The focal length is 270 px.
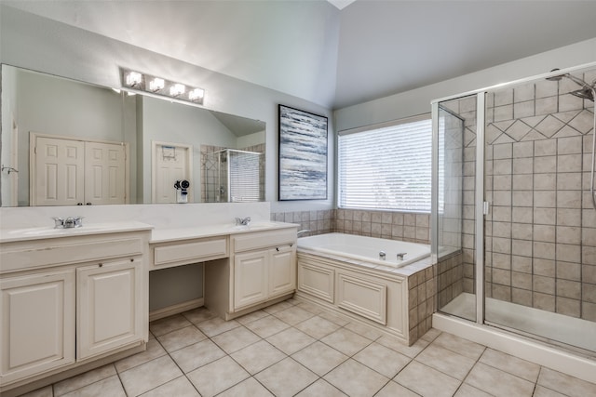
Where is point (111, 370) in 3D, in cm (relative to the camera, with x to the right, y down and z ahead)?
(-118, 109, 172)

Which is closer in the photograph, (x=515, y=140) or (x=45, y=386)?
(x=45, y=386)

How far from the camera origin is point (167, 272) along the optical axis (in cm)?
250

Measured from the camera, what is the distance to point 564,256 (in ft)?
7.38

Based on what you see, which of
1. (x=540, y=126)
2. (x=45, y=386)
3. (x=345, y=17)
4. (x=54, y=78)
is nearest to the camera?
(x=45, y=386)

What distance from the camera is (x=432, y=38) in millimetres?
2615

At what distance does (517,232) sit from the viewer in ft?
7.97

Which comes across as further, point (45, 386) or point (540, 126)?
point (540, 126)

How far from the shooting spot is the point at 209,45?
98.3 inches

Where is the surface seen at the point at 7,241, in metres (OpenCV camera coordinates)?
(-1.48, 0.22, 1.39)

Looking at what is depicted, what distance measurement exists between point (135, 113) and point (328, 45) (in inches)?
83.7

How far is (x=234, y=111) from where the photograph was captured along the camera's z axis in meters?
2.94

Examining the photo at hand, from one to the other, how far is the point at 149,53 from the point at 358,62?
7.09ft

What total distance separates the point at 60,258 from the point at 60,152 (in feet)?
2.80

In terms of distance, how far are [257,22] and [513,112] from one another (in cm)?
238

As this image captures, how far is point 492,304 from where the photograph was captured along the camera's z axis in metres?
2.19

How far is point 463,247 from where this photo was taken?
2338 millimetres

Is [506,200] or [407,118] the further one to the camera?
[407,118]

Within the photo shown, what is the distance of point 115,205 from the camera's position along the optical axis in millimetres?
2174

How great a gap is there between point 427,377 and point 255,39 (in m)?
3.04

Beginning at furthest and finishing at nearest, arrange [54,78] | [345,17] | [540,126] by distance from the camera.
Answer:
[345,17], [540,126], [54,78]

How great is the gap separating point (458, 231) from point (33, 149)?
3305mm

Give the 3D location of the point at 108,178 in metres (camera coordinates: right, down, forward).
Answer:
(-1.49, -0.16, 2.14)
